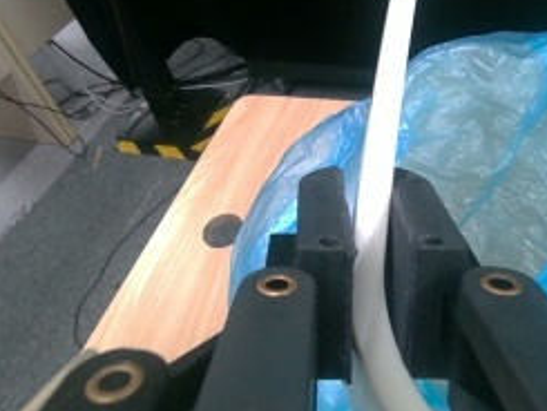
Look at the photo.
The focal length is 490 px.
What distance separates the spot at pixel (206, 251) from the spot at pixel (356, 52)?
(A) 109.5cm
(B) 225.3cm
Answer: (A)
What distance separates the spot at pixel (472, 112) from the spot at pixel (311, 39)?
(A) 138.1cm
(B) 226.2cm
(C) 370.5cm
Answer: (A)
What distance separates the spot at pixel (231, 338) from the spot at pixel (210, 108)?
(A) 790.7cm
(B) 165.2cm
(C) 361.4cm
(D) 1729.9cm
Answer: (B)
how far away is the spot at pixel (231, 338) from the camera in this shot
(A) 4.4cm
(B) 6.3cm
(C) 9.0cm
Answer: (B)
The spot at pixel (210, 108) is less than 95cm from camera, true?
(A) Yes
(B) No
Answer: (B)
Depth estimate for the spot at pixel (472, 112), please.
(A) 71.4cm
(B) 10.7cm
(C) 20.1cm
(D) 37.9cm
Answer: (C)
